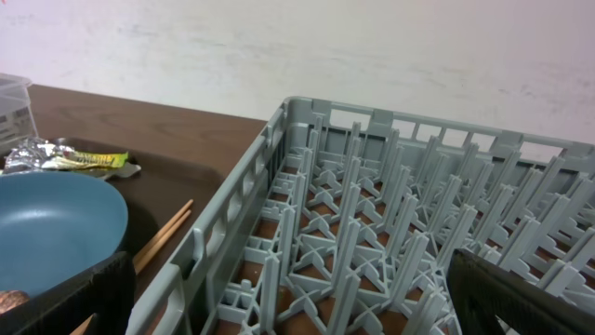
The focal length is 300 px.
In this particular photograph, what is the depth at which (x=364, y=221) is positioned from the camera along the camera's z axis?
1.227ft

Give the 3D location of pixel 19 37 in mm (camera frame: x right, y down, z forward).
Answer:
(-584, -271, 635)

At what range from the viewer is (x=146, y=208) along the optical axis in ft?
1.18

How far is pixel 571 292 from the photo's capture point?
0.29 metres

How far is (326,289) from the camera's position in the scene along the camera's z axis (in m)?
0.27

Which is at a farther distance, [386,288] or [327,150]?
[327,150]

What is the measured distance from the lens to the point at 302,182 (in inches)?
13.74

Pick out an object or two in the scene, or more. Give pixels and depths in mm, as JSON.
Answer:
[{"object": "chopsticks", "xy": [164, 236], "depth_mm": 319}]

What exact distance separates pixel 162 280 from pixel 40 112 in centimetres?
58.6

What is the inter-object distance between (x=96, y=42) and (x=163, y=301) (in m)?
0.65

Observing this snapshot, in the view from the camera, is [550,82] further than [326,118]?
Yes

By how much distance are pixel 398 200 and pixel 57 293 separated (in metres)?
0.33

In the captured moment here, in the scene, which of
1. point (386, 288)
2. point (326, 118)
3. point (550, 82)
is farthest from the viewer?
point (550, 82)

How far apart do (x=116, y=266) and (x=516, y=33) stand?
2.091 feet

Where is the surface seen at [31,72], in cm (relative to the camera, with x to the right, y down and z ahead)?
(-59.0, -21.0, 66.9)

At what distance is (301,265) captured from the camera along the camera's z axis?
11.72 inches

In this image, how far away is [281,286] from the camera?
280 mm

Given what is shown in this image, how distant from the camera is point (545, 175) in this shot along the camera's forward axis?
0.41 m
